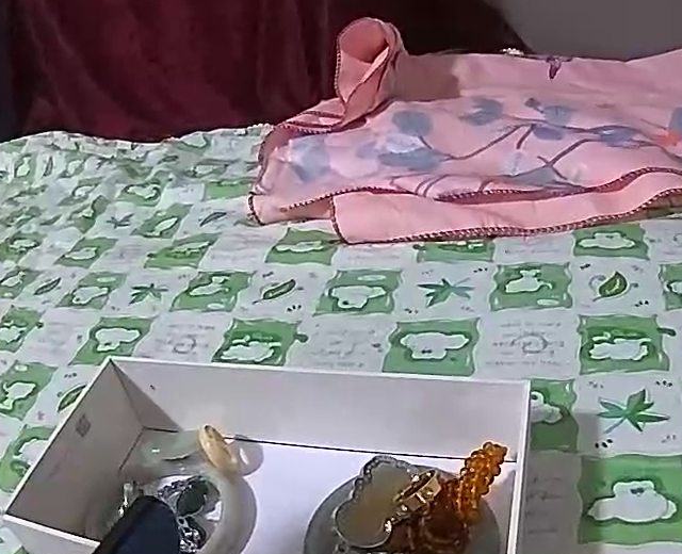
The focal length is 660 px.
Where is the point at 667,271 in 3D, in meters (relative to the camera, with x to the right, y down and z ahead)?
(0.183, -0.005, 0.337)

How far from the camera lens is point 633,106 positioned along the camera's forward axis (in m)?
0.536

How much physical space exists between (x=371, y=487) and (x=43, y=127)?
669 millimetres

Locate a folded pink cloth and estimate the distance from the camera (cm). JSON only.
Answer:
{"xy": [559, 147], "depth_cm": 44.6}

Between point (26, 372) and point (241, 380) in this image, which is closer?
point (241, 380)

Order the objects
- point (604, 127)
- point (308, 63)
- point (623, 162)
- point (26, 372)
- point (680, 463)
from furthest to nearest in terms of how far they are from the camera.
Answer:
point (308, 63) > point (604, 127) > point (623, 162) > point (26, 372) > point (680, 463)

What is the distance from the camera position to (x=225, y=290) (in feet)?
1.306

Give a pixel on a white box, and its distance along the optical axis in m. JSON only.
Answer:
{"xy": [336, 408], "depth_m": 0.259}

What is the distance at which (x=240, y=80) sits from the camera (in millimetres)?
620

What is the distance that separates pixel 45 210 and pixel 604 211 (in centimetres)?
49.2

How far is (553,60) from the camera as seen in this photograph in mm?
681

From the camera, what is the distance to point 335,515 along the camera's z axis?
0.737 ft

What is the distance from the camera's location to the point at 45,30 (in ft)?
2.150

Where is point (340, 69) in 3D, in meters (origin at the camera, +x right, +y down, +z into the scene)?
(-0.004, -0.188, 0.576)

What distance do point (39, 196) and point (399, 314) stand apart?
0.448 m

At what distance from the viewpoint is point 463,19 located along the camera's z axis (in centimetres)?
70.8

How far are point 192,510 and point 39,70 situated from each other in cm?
62.1

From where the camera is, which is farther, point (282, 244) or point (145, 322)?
point (282, 244)

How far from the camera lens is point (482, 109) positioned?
578 millimetres
